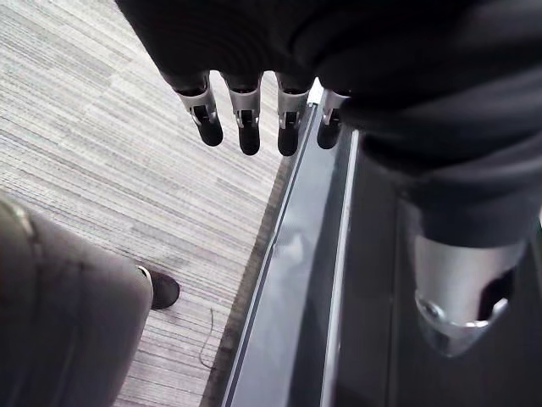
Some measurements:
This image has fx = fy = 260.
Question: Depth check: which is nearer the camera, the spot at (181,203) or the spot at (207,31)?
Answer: spot at (207,31)

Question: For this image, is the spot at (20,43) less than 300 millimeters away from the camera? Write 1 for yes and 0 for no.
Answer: 0

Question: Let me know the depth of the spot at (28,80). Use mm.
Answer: 495

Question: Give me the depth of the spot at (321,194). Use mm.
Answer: 589

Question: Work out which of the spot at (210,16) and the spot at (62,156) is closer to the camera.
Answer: spot at (210,16)

